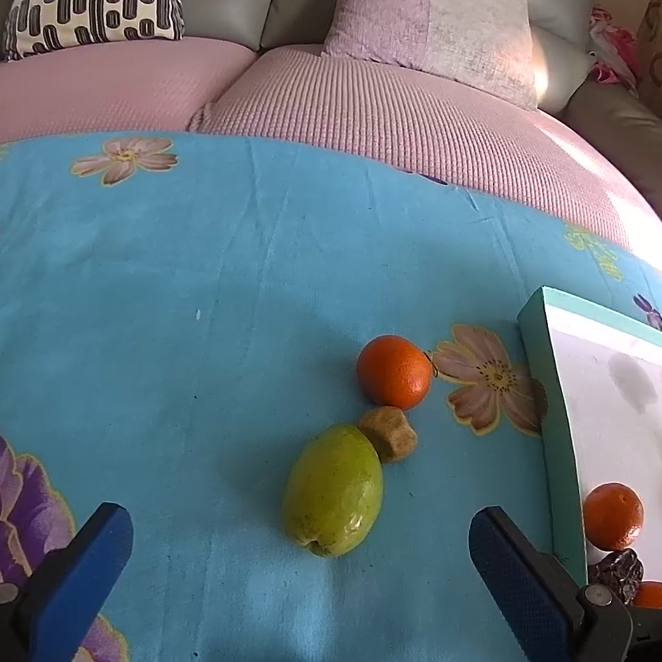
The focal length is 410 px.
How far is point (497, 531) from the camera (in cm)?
9.2
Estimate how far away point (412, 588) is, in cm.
14.8
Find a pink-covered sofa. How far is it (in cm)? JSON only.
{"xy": [357, 113], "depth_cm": 37.2}
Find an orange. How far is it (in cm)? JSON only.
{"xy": [394, 371], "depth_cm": 17.1}
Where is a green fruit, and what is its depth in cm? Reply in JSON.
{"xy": [334, 491], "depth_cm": 13.5}
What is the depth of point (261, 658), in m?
0.127
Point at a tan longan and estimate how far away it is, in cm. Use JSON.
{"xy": [389, 432], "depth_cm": 16.5}
